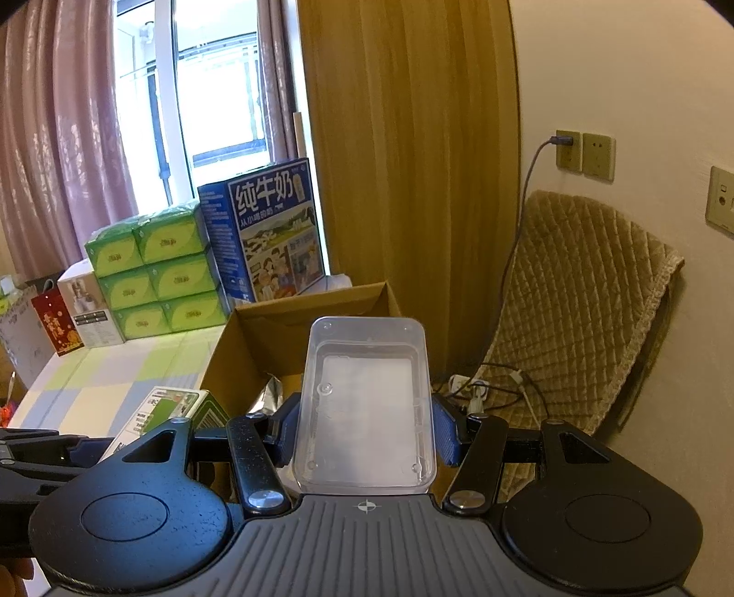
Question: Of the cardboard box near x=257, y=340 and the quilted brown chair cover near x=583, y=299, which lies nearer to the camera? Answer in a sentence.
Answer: Out of the cardboard box near x=257, y=340 and the quilted brown chair cover near x=583, y=299, closest to the camera is the cardboard box.

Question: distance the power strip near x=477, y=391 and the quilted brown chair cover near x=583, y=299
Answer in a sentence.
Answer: A string stretched from the power strip near x=477, y=391 to the quilted brown chair cover near x=583, y=299 would measure 35.9 centimeters.

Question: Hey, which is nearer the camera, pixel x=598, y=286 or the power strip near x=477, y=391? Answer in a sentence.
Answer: Depth-wise, of pixel x=598, y=286 and the power strip near x=477, y=391, the nearer is pixel x=598, y=286.

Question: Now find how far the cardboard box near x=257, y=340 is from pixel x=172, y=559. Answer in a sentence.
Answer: A straight line from pixel x=172, y=559 to the cardboard box near x=257, y=340 would be 44.7 centimeters long.

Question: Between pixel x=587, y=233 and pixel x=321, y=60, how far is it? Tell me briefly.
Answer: The Euclidean distance from pixel x=321, y=60 to pixel x=587, y=233 measures 61.7 centimeters.

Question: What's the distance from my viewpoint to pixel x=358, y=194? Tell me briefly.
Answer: From the lens, pixel x=358, y=194 is about 71.1 centimeters away.

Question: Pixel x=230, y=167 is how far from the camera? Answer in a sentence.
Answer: The estimated depth of pixel x=230, y=167 from the camera is 272.9 centimeters.

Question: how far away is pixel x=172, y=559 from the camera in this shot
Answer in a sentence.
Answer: From where the picture was taken, pixel x=172, y=559 is about 3.7 centimeters away.

